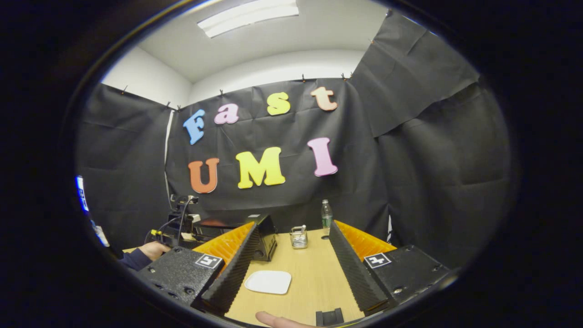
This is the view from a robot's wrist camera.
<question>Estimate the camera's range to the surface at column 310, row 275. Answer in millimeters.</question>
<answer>355</answer>
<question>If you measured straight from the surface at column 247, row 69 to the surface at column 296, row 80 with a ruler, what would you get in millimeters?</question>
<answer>1383</answer>
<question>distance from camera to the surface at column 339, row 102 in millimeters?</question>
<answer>1112</answer>
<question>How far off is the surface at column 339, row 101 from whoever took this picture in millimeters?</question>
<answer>1114</answer>
